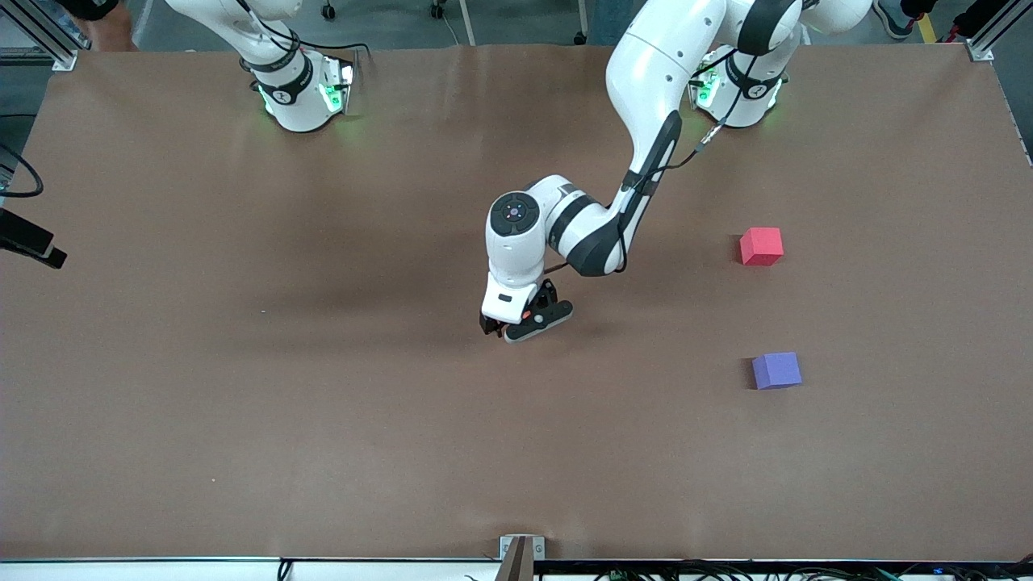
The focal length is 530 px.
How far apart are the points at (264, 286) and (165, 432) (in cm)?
34.1
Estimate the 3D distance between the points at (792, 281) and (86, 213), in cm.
158.7
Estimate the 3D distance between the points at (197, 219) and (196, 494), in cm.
59.5
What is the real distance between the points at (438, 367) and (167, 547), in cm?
58.3
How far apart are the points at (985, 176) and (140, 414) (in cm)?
190.6
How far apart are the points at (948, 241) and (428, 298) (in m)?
1.14
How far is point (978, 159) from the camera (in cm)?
124.1
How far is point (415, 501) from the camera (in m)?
0.99
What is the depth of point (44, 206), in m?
1.23
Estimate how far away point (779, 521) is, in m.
0.97
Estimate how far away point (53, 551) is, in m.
0.97
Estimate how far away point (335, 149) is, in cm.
127.5
